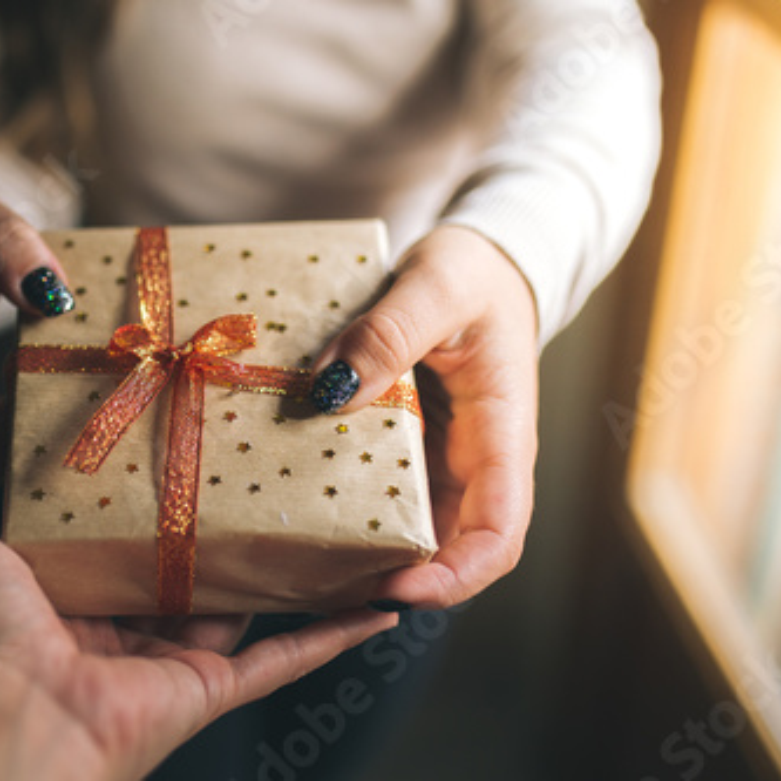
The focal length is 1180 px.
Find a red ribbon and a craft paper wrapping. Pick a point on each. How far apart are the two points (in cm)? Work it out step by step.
Red ribbon: pixel (186, 402), depth ≈ 34.3 cm
Craft paper wrapping: pixel (254, 442), depth ≈ 33.7 cm
Gap in the image plane ≈ 2.3 cm
Depth gap = 34.3 - 33.7 = 0.6 cm
Total distance = √(gap in the image plane² + depth gap²) = √(2.3² + 0.6²) = 2.4 cm
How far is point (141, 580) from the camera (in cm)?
33.0
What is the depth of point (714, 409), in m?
0.51
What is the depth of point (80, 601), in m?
0.33
